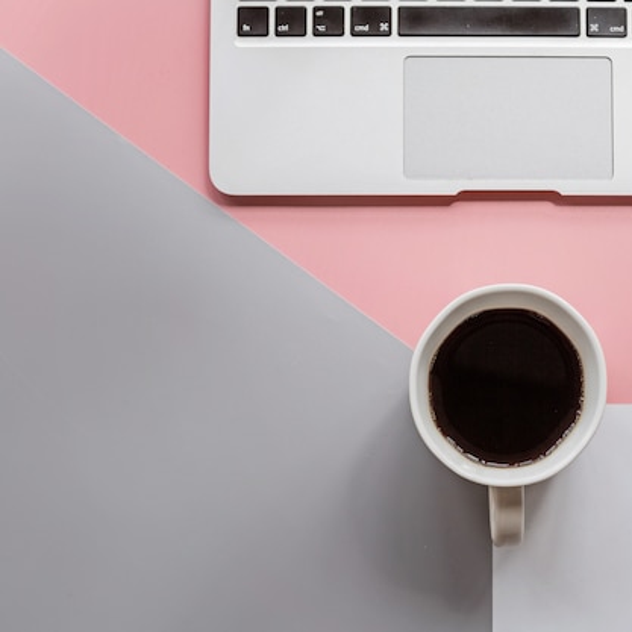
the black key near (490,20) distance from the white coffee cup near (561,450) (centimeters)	22
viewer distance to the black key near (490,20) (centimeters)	66
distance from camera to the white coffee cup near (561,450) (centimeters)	61
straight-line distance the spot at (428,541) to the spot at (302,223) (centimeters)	18
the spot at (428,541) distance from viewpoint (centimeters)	67
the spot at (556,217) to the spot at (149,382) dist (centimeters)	22
